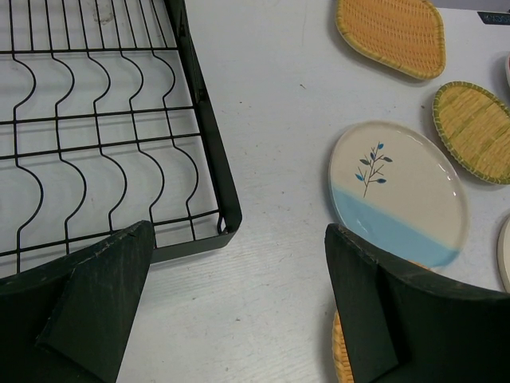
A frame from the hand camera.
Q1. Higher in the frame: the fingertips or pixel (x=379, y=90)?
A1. pixel (x=379, y=90)

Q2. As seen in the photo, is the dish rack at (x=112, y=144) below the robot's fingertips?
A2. no

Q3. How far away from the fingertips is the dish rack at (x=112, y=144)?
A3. 0.223 m

